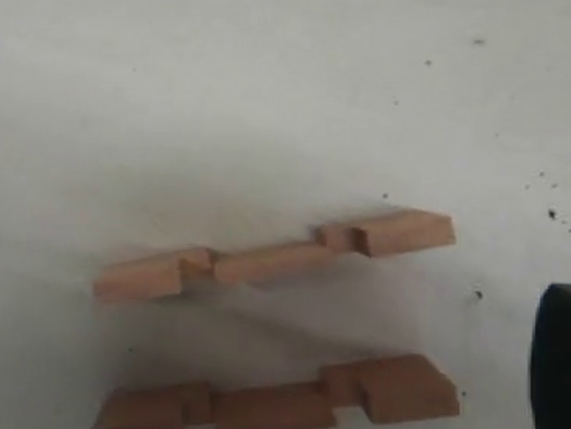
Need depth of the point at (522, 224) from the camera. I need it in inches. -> It's roughly 7.3 in from the lens.
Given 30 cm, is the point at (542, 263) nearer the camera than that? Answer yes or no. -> Yes
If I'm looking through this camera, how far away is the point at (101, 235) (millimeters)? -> Close to 176 mm.
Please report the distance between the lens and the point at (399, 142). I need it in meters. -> Approximately 0.182 m.
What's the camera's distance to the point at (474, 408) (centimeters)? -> 18.6 cm, roughly.
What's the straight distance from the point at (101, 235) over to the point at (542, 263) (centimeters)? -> It comes to 10.3 cm.
